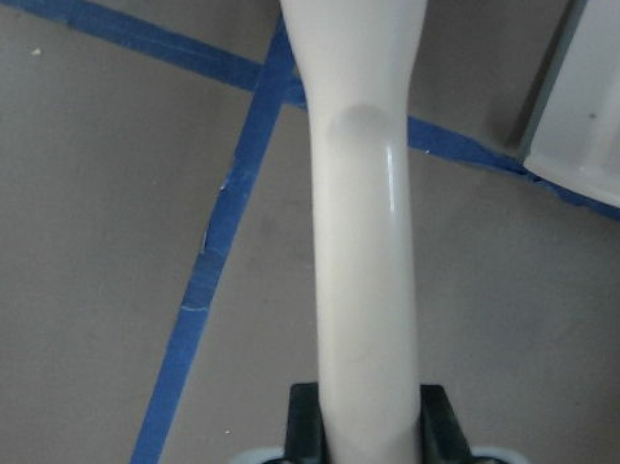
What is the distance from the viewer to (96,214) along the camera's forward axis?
206mm

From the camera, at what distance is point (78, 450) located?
0.23 m

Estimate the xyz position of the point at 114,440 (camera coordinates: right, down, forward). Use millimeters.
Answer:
(-72, 76, 225)

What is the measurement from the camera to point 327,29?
0.14 metres

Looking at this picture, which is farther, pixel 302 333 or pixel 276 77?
pixel 302 333

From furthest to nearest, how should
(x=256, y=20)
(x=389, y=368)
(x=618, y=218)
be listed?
(x=618, y=218), (x=256, y=20), (x=389, y=368)

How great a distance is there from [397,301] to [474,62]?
0.10 m

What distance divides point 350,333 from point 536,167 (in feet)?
0.36

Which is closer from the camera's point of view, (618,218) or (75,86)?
(75,86)

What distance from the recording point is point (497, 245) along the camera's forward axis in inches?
8.54

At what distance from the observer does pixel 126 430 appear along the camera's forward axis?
0.737 feet

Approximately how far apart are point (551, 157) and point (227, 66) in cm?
11.7

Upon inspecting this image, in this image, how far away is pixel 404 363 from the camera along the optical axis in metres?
0.14

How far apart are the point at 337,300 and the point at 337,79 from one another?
5.2cm

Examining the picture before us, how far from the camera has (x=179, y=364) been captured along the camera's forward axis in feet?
0.72

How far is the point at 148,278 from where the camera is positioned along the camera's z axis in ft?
0.70

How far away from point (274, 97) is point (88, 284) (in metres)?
0.09

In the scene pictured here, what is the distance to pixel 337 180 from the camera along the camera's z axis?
0.462 feet

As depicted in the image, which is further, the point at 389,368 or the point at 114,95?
the point at 114,95

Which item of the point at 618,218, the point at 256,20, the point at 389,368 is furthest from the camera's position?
the point at 618,218

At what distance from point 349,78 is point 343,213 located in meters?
0.03

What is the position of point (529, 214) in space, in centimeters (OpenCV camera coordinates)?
(7.9, -0.6, 21.5)

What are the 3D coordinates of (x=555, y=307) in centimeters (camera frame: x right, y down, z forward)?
(9.1, 2.8, 22.4)
